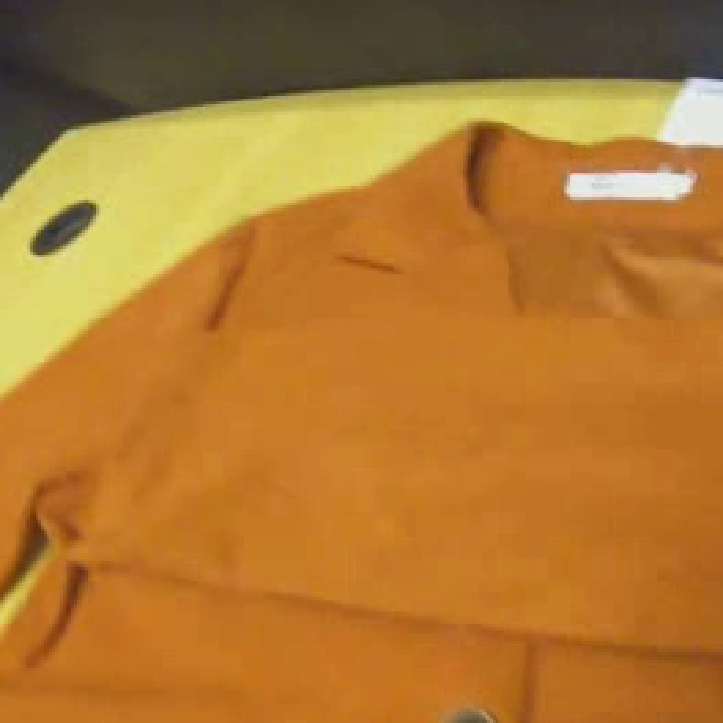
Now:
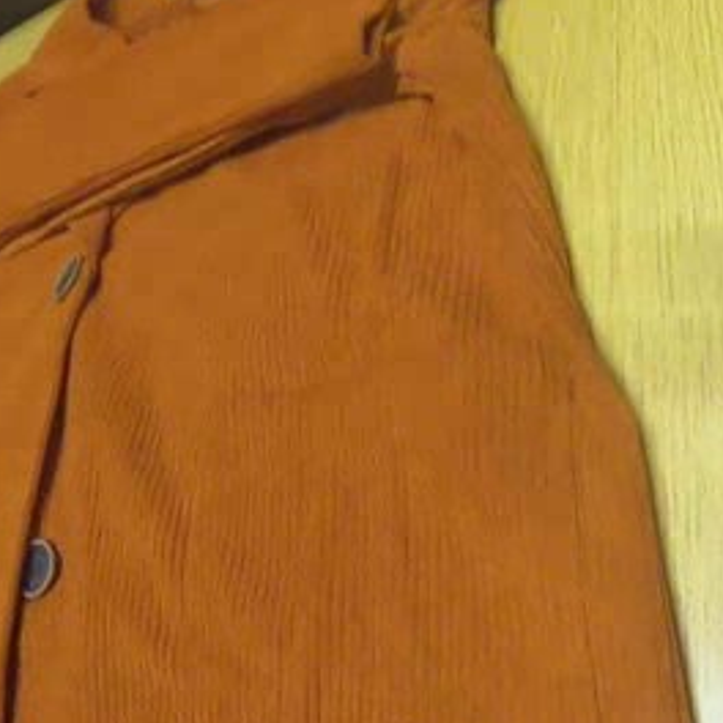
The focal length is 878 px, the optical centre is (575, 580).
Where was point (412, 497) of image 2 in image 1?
out of view
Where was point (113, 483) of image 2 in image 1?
out of view
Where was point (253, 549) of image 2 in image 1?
out of view
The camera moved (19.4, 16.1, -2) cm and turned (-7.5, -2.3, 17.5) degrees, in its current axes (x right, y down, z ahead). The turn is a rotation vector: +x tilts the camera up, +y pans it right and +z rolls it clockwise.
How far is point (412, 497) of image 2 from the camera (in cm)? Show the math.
Match in image 1: out of view, so can't triangulate
Depth ≈ 22.4 cm
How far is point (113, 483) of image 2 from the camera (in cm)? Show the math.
Match in image 1: out of view, so can't triangulate
Depth ≈ 26.0 cm
